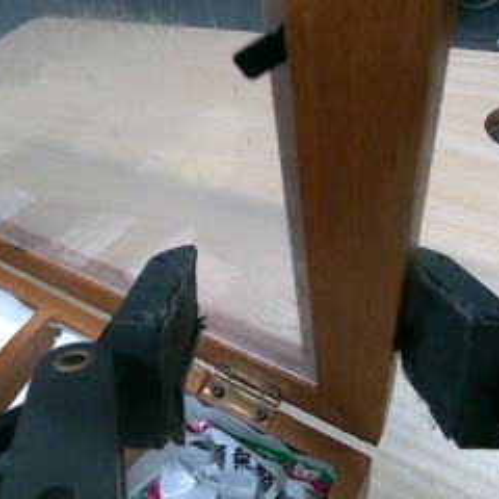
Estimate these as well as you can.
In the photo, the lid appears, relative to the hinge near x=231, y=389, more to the left.
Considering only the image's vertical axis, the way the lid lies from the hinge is up.
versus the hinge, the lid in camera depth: closer
